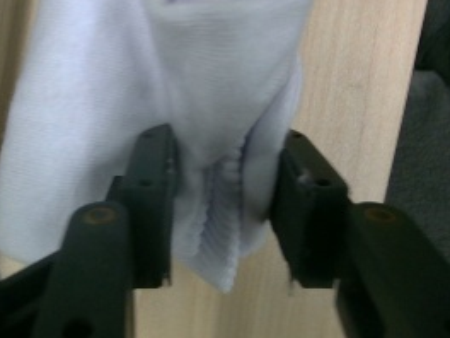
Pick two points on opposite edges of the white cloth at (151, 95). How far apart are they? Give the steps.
True span ≈ 6.9 cm
Edges: (21, 77), (291, 116)
Span in pixels = √((291 - 21)² + (116 - 77)²) = 273 px
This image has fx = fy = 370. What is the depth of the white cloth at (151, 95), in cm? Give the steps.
Distance from the camera = focal length · true span / span in pixels = 370 · 6.9 / 273 = 9.4 cm
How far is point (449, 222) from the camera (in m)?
0.207
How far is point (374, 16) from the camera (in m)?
0.126
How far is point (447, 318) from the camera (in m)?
0.047
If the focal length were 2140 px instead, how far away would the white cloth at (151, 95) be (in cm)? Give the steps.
Distance from the camera = focal length · true span / span in pixels = 2140 · 6.9 / 273 = 54.1 cm
